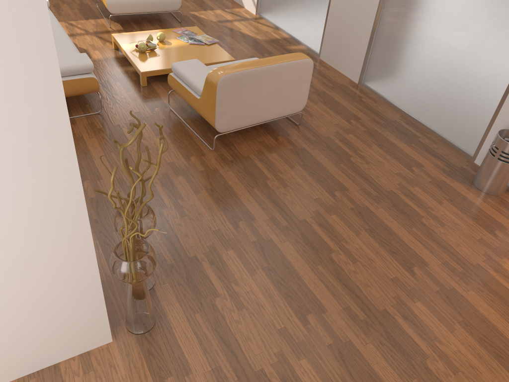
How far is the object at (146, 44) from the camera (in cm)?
452.5
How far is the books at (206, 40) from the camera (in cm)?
489.1
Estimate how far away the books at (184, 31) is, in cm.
501.7
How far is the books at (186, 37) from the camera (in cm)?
489.9
